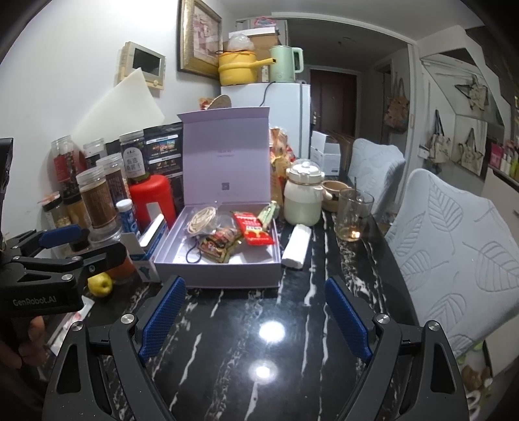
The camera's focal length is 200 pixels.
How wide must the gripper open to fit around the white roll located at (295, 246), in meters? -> 0.044 meters.
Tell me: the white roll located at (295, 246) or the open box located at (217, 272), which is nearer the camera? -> The open box.
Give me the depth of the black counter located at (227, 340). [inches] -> 9.9 inches.
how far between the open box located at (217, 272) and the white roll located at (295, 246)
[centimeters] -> 17.3 centimeters.
